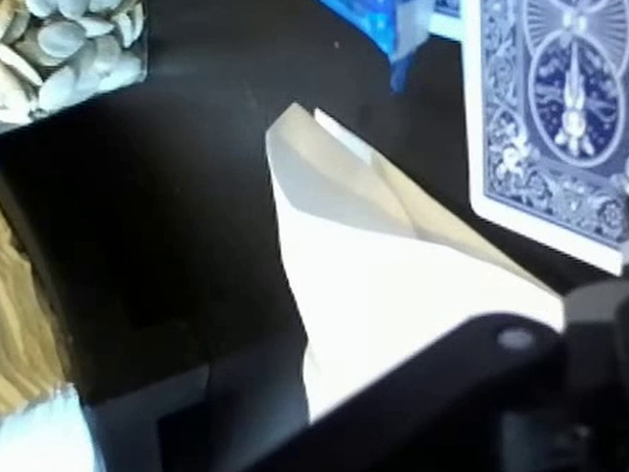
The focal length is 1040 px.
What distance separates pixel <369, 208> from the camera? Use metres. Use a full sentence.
In camera coordinates, pixel <369, 208> has a depth of 0.259 metres.
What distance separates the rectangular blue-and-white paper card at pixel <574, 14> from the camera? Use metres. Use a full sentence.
In camera coordinates, the rectangular blue-and-white paper card at pixel <574, 14> has a depth of 0.181 metres.
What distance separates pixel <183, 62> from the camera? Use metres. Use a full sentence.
In camera coordinates, pixel <183, 62> has a depth of 0.379 metres.
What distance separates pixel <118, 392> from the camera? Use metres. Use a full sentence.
In camera coordinates, pixel <118, 392> has a depth of 0.418 metres.
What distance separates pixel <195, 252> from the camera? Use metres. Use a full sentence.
In camera coordinates, pixel <195, 252> has a depth of 0.418 metres.
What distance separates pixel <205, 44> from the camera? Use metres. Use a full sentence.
In camera coordinates, pixel <205, 44> has a depth of 0.358 metres.
